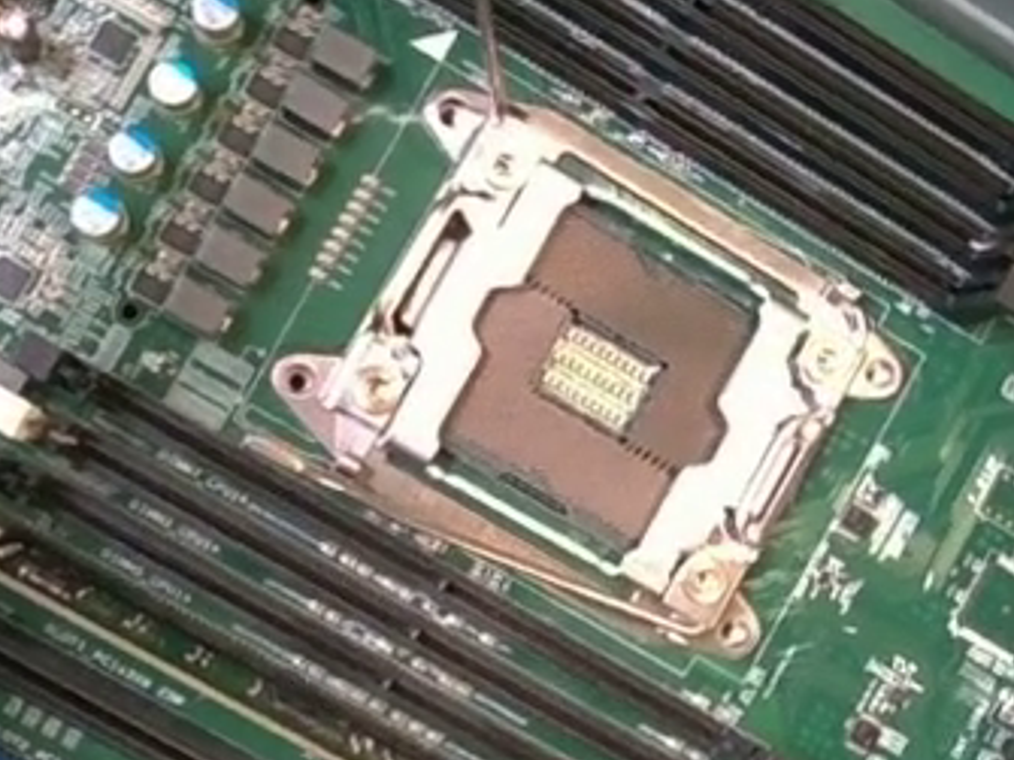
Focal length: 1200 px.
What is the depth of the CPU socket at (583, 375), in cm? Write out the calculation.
True span ≈ 8.5 cm
Edge pixels: (394, 271), (794, 492)
Apparent span = √((794 − 394)² + (492 − 271)²) = 457 px
Depth = focal length × true span / apparent span = 1200 × 8.5 / 457 = 22.3 cm
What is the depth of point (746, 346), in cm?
22.2
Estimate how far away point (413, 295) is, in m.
0.218
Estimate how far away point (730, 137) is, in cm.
22.0
